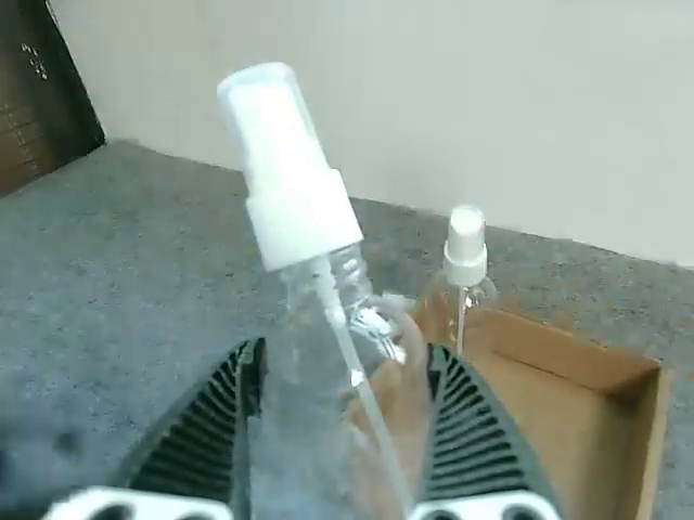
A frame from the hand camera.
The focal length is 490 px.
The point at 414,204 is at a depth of 0.496 meters.
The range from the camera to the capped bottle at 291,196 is 0.110 meters.
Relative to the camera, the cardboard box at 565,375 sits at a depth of 0.324 meters.
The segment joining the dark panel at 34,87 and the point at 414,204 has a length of 0.500 meters.
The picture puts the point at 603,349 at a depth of 0.299 meters.
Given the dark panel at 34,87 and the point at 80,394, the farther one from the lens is the dark panel at 34,87.
